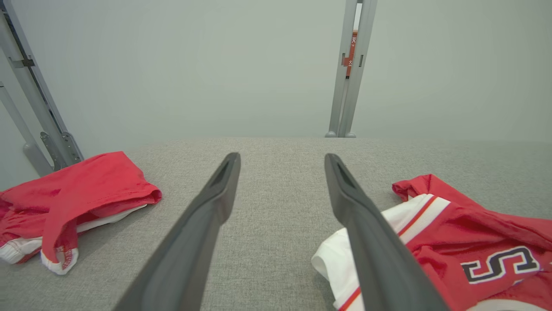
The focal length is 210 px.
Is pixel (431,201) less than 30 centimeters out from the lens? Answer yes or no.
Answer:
Yes.
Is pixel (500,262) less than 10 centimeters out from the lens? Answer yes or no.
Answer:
No.
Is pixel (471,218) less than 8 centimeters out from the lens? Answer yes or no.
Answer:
No.
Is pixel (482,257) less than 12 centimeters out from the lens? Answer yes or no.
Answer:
No.
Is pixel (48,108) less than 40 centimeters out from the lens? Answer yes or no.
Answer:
No.
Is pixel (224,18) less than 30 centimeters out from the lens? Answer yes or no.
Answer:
No.
